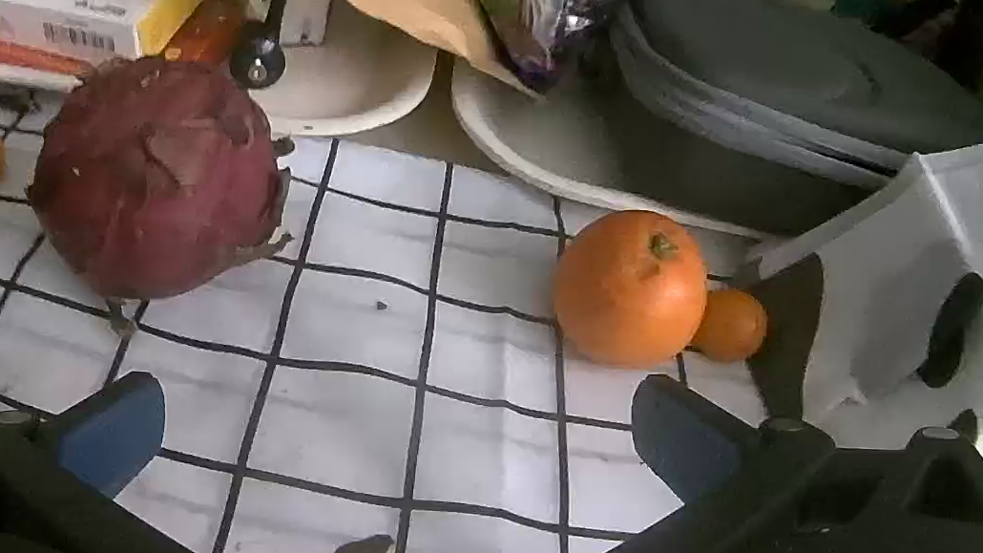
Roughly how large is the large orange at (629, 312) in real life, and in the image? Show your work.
Actual span: about 5.0 cm
Edge pixels: (629, 211), (629, 369)
Span in the image = 369 - 211 = 158 px
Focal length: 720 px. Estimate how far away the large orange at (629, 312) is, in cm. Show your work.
Distance from the camera = focal length * actual span / span in the image = 720 * 5.0 / 158 = 22.8 cm
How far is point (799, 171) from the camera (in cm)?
23.8
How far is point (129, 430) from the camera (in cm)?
10.8
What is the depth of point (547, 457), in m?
0.20
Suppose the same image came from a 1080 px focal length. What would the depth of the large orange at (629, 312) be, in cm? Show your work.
Distance from the camera = focal length * actual span / span in the image = 1080 * 5.0 / 158 = 34.2 cm
